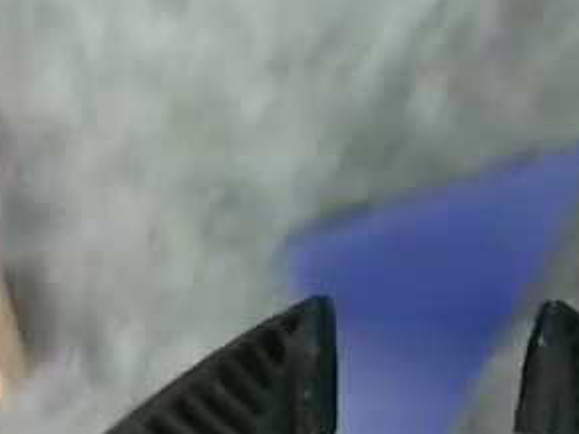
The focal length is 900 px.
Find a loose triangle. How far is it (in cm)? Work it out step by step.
Pixel: (434, 249)
Endpoints: (299, 232), (497, 343)
Size in pixels = √((497 − 299)² + (343 − 232)²) = 227 px
Actual size ≈ 3.4 cm
Distance = focal length × actual size ÷ size in pixels = 900 × 3.4 ÷ 227 = 13.5 cm
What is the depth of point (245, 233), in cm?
14.0
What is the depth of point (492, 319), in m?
0.136
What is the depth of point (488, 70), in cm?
13.3
